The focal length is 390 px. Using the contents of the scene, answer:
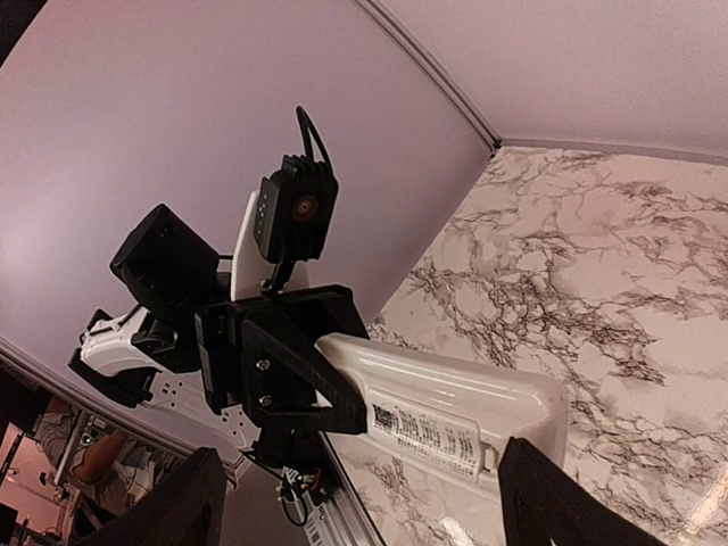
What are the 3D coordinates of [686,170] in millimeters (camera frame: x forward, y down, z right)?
(414, -145, 480)

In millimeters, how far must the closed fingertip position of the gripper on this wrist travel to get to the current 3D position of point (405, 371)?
53

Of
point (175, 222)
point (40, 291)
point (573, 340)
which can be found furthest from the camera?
point (40, 291)

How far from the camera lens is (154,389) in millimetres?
493

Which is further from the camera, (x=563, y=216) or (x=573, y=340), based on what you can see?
(x=563, y=216)

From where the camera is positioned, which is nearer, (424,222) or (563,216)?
(563,216)

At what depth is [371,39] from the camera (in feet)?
2.397

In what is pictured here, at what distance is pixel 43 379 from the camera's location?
0.633 meters

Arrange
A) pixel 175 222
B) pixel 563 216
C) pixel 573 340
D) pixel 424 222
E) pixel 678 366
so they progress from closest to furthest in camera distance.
1. pixel 175 222
2. pixel 678 366
3. pixel 573 340
4. pixel 563 216
5. pixel 424 222

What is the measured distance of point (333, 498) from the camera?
58.2 centimetres

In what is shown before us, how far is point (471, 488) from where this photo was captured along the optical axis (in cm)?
11.7

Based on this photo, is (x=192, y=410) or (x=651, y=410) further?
(x=192, y=410)

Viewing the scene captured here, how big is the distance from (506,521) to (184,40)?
80.3cm

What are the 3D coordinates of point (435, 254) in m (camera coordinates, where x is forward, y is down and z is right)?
(0.780, -0.032, 0.161)

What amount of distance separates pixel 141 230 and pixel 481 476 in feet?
0.813

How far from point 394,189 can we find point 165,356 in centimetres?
62.1

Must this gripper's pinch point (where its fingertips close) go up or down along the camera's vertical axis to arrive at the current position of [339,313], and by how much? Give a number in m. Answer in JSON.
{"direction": "up", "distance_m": 0.028}

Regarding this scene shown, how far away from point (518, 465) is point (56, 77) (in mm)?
849

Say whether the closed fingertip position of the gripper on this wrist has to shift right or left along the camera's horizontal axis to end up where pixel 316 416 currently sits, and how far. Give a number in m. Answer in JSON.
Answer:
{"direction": "left", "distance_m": 0.020}

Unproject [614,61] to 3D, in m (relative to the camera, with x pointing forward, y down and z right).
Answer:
(0.429, -0.303, 0.378)

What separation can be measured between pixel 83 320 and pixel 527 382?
0.813m

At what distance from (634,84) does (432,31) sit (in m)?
0.407

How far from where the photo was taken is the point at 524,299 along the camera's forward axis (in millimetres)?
545

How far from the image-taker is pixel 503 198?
0.711 metres

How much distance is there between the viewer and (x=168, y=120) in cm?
63.4

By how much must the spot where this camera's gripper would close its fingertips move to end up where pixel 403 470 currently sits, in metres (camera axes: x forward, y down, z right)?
(0.430, 0.243, 0.069)

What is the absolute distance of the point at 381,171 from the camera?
2.649 feet
